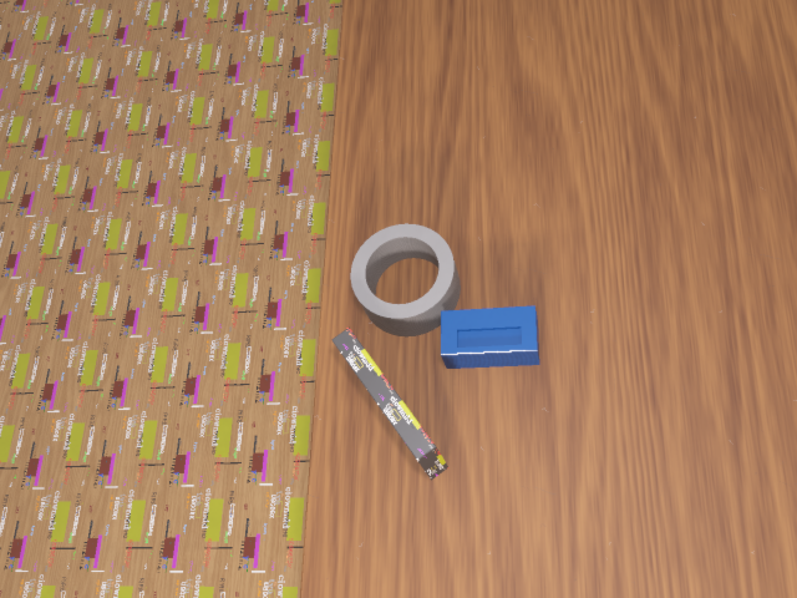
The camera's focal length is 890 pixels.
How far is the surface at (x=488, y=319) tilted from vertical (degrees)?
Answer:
about 90 degrees
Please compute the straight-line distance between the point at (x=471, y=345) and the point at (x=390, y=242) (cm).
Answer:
about 14.3 cm
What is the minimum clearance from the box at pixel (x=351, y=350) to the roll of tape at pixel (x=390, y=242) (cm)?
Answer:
about 3.1 cm
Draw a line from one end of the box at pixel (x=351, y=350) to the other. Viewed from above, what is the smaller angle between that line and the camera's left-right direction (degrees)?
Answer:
about 56 degrees
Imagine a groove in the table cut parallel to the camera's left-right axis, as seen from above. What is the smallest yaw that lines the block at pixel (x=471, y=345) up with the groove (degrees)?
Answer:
about 2 degrees
